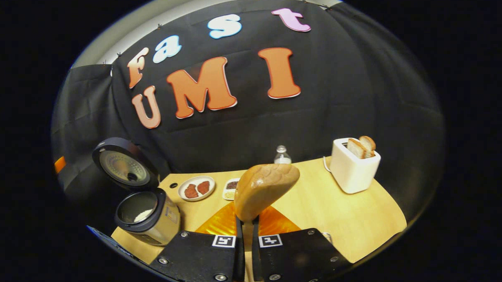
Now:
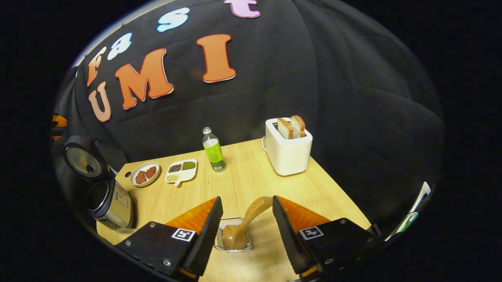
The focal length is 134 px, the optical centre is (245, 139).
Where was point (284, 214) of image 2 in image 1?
on the gripper
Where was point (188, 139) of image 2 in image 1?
[248, 155]
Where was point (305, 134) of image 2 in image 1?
[374, 154]
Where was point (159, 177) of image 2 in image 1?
[214, 192]
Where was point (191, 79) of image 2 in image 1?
[255, 93]
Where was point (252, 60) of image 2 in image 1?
[314, 77]
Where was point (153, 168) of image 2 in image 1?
[207, 183]
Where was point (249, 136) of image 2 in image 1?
[309, 155]
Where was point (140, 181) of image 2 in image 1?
[190, 194]
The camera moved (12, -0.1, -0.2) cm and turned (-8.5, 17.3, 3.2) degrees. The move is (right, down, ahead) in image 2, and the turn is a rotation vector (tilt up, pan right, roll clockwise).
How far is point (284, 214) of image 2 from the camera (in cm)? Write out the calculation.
Same point in image 1: it moves with the camera, so can't triangulate
Depth: about 10.0 cm
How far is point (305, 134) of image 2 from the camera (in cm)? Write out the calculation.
Same point in image 1: (374, 154)
Lens distortion: too large to triangulate
Depth: about 39.5 cm
